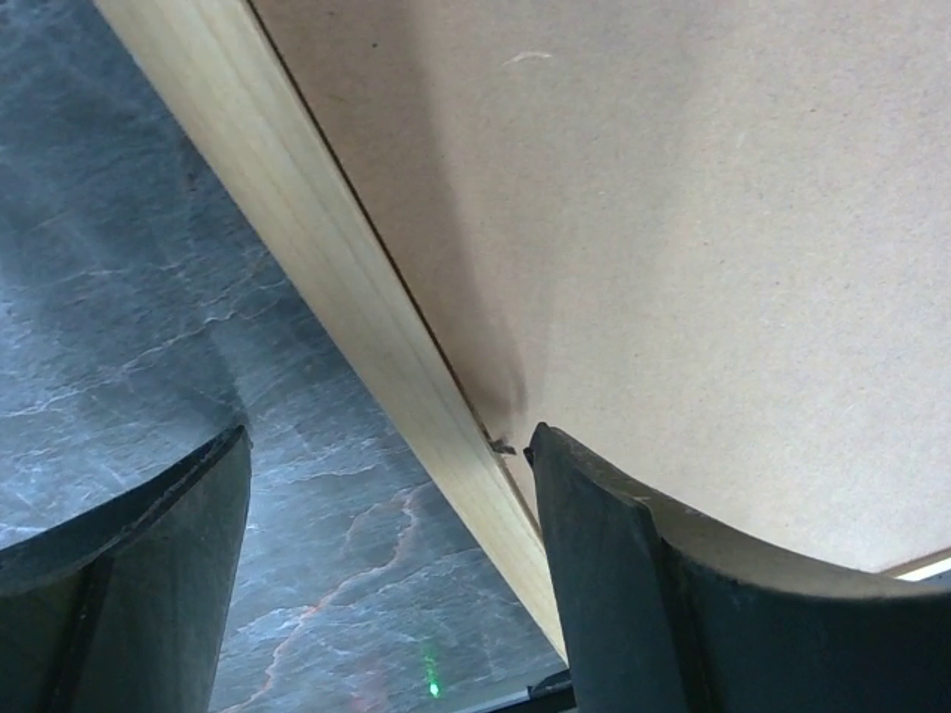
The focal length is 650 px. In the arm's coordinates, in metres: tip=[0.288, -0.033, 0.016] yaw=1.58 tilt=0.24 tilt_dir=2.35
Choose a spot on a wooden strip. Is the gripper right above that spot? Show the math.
Wooden strip: at (198, 45)
Going straight down, the gripper lands at: (384, 407)
Offset right in the picture ≈ -0.025 m
Offset up in the picture ≈ 0.087 m
Picture right, in the arm's axes = (cos(yaw), sin(yaw)) = (cos(1.58), sin(1.58)) = (-0.009, 1.000)
Picture up, in the arm's axes = (-sin(yaw), cos(yaw)) = (-1.000, -0.009)
Move = offset right × picture right + offset up × picture up = -0.025 × (-0.009, 1.000) + 0.087 × (-1.000, -0.009) = (-0.087, -0.026) m
Target = tip + move = (0.288, -0.033) + (-0.087, -0.026) = (0.201, -0.059) m
Length of the move = √((-0.087)² + (-0.026)²) = 0.091 m
Lined up (within 0.02 m)? 0.091 ≥ 0.02, so no
